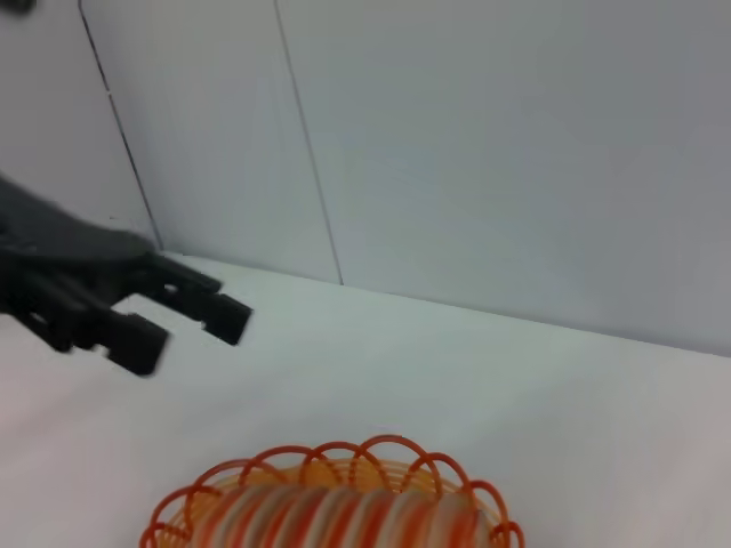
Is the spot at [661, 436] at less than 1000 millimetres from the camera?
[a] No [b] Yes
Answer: b
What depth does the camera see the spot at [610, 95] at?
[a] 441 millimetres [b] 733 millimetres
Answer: a
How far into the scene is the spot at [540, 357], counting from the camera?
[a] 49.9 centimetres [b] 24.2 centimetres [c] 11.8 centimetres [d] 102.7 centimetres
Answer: a
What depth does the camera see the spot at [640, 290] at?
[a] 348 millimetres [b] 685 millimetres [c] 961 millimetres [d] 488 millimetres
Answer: d
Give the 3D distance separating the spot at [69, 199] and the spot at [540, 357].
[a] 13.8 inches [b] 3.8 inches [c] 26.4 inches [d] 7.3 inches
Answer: c
